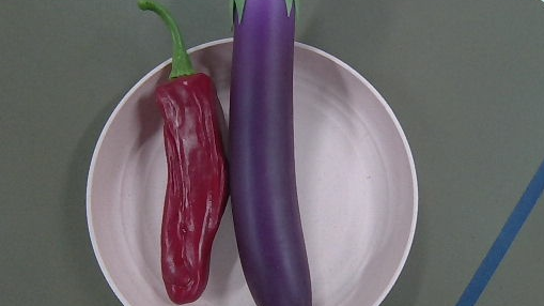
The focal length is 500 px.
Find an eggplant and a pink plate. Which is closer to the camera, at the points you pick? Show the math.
Eggplant: pixel (263, 197), depth ≈ 27.8 cm
Pink plate: pixel (356, 178), depth ≈ 32.2 cm
Depths: 27.8 < 32.2
Closer: eggplant
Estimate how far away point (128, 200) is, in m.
0.311
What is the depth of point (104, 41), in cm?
33.5
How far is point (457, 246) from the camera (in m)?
0.324
